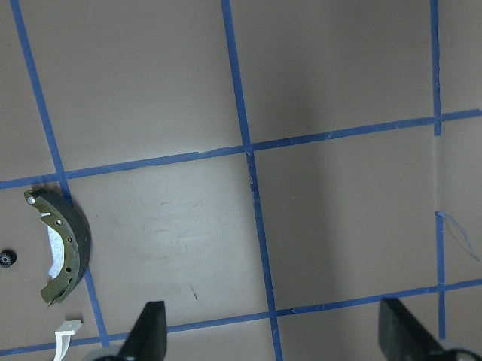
What's the distance to the small black toothed bearing gear from the camera position in m? No need to be exact.
0.46 meters.

Which way is the small black toothed bearing gear from the gripper, left or right?
Left.

